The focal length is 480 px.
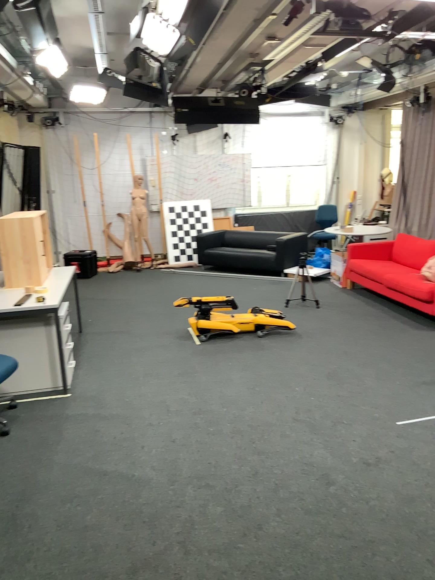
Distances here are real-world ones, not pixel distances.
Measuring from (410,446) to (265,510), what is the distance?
1068 mm

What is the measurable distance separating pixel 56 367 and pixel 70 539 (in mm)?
1715

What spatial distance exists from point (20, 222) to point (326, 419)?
293 cm

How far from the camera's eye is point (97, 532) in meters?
2.26

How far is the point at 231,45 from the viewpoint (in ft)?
15.1

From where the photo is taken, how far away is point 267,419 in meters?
3.26

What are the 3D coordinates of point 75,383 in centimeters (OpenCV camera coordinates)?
(-115, 81, 393)

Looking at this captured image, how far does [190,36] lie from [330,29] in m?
1.17

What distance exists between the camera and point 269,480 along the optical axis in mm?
2598

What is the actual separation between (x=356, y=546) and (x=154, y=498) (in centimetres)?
100

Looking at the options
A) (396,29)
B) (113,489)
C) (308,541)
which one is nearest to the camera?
(308,541)

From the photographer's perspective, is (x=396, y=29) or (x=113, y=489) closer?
(x=113, y=489)

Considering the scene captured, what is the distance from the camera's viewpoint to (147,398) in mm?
3602

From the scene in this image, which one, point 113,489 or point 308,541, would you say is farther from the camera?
point 113,489

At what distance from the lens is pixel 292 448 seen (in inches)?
114

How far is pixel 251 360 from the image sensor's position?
430cm

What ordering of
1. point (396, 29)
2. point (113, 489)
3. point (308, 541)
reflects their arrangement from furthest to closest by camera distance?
point (396, 29), point (113, 489), point (308, 541)

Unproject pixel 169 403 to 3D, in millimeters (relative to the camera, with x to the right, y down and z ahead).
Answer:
(-340, 873, 3521)

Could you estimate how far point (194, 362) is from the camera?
169 inches

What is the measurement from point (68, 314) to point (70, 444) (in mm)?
1896

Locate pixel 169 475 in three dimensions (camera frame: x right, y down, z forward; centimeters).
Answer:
(-26, 106, 266)

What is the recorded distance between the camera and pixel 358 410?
3.33 metres
